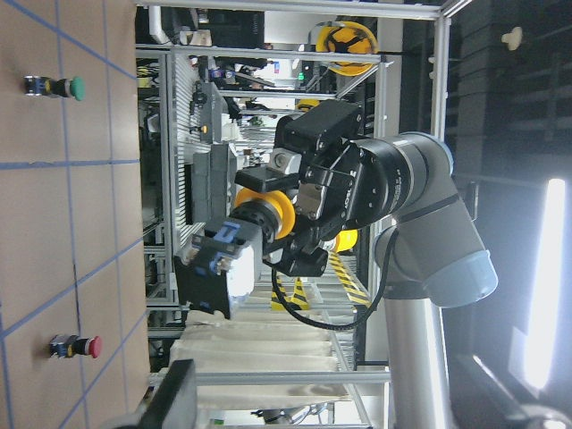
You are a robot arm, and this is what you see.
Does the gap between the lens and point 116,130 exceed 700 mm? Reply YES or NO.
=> YES
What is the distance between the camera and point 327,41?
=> Roughly 188.4 cm from the viewpoint.
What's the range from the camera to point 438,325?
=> Around 55.2 cm.
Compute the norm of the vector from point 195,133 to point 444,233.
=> It's about 195.0 cm.
